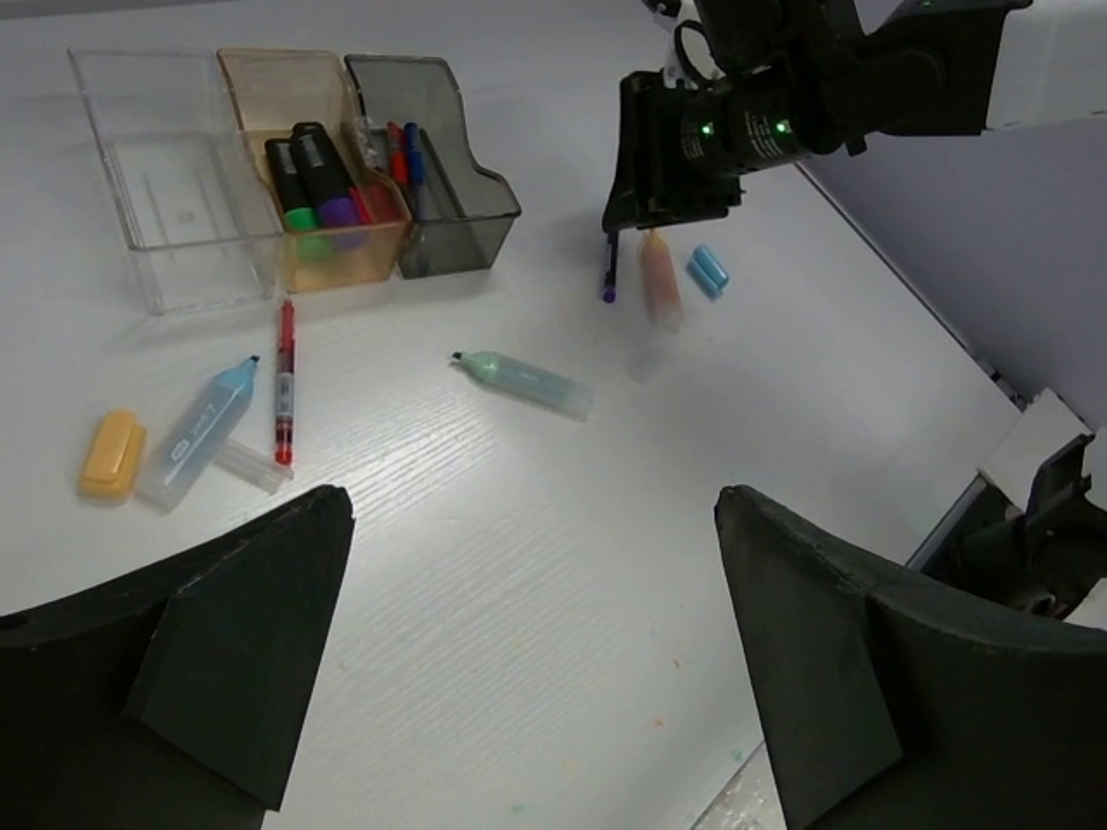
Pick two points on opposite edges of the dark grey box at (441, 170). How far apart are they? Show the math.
Actual size ≈ 16.8 cm
Opposite edges: (412, 58), (467, 270)
Size in pixels = sqrt((467 - 412)^2 + (270 - 58)^2) = 219 px
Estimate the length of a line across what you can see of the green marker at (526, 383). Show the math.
Actual size ≈ 10.3 cm
Opposite edges: (452, 357), (590, 405)
Size in pixels = sqrt((590 - 452)^2 + (405 - 357)^2) = 146 px
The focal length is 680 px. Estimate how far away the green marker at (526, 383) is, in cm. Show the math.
Distance = focal length * actual size / size in pixels = 680 * 10.3 / 146 = 48.0 cm
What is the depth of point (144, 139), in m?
0.461
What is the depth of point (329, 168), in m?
0.468
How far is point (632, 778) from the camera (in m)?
0.382
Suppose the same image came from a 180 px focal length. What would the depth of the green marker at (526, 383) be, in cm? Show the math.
Distance = focal length * actual size / size in pixels = 180 * 10.3 / 146 = 12.7 cm
